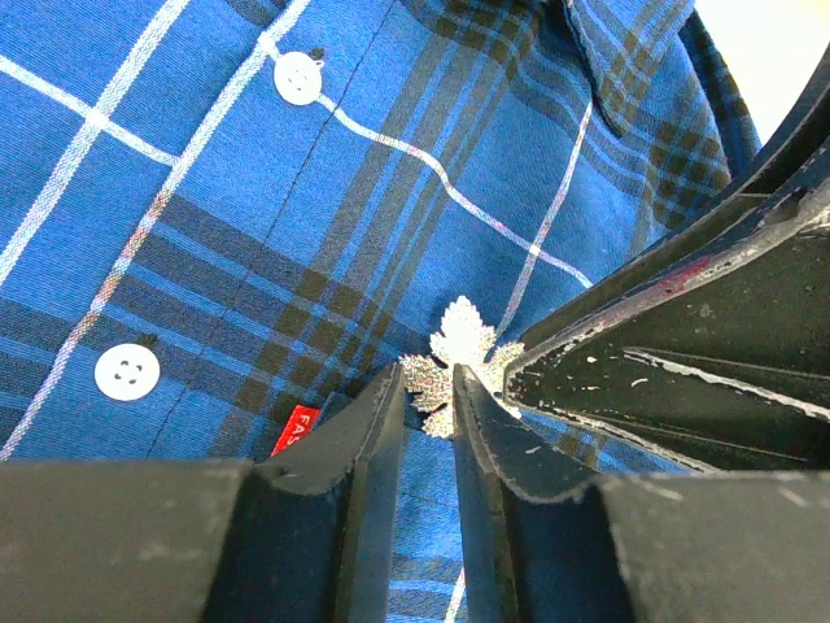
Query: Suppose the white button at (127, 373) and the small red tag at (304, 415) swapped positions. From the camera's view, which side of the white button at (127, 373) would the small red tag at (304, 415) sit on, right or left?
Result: Left.
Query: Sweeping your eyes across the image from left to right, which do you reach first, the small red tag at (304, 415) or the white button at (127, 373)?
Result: The white button.
